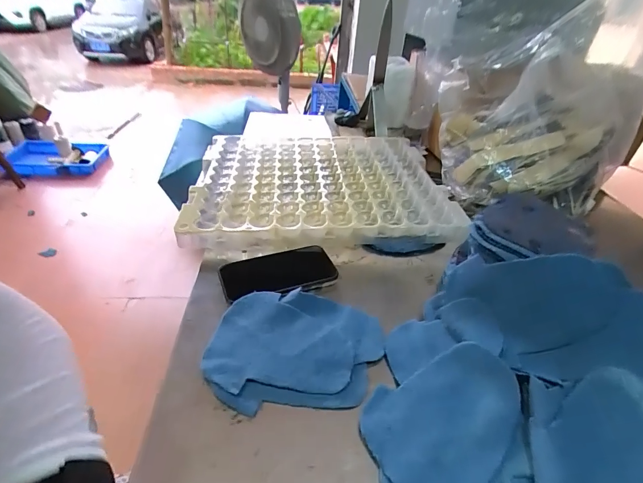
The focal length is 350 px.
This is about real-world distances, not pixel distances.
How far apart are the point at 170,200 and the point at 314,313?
5.652 feet

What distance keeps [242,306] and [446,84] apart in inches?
20.25

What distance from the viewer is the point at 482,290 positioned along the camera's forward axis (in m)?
0.379

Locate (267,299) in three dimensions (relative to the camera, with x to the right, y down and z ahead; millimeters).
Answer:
(-64, 68, 410)

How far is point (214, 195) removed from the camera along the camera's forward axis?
61.1 cm

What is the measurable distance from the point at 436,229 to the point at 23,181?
2698 millimetres

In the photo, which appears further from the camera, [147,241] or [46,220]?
[46,220]

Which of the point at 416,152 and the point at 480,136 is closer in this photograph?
the point at 480,136

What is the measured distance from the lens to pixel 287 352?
0.359 m

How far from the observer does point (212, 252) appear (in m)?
0.515

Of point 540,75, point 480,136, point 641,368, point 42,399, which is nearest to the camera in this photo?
point 42,399

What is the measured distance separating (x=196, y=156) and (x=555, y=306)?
5.378 ft

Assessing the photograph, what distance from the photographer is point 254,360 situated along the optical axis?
0.352 metres

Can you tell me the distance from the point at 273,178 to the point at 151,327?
3.642 feet

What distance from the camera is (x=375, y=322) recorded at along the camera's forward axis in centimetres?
41.4

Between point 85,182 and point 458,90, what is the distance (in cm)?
241.7

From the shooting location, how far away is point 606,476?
0.920 ft

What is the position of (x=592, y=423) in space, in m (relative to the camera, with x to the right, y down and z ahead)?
(0.240, 0.161, 0.307)

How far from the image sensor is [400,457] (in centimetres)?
28.8

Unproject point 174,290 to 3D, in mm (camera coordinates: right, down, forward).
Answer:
(-655, 220, 1551)

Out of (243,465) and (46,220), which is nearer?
(243,465)

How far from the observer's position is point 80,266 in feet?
5.806

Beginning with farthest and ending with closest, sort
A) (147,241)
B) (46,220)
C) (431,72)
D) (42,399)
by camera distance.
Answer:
(46,220) → (147,241) → (431,72) → (42,399)
